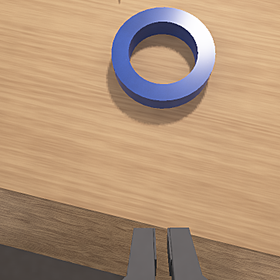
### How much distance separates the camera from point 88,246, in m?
About 0.956 m

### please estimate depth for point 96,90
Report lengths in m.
About 0.337 m

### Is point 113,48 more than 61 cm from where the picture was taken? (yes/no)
No

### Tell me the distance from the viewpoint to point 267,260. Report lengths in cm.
About 92.2 cm

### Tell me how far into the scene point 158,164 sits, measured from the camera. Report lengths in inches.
About 12.3 in

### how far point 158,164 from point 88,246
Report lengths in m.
About 0.742 m

